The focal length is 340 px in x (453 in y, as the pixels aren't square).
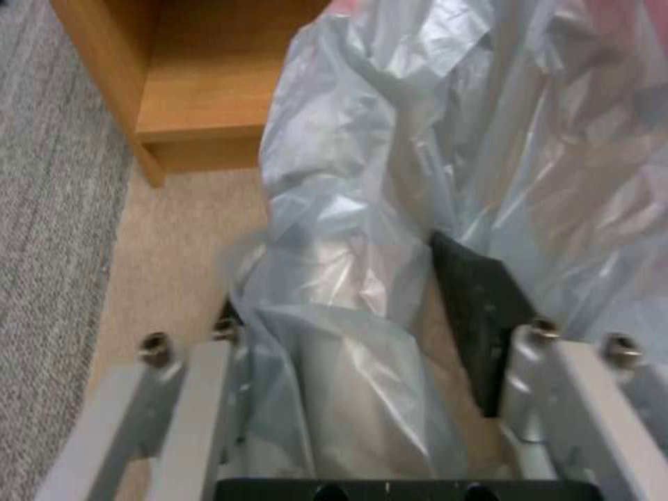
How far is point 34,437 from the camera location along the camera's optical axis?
30.7 cm

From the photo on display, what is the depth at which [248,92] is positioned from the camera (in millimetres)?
380

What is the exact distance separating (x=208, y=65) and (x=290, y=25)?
0.11m

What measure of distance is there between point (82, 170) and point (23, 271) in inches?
4.34

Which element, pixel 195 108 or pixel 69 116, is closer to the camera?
pixel 195 108

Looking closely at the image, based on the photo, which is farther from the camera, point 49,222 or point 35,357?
point 49,222

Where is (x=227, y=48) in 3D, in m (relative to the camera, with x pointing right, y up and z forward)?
(-0.130, 0.181, 0.405)

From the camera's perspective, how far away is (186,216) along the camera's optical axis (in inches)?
15.62

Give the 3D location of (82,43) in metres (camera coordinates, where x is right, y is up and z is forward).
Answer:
(-0.217, 0.133, 0.287)

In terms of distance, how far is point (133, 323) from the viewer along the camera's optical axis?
35.0 centimetres

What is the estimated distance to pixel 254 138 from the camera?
387 millimetres

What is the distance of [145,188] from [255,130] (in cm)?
15.8

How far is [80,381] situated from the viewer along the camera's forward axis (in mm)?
327

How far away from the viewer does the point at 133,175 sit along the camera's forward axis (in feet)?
1.37

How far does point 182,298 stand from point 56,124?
0.28 m

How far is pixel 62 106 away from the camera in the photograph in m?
0.46
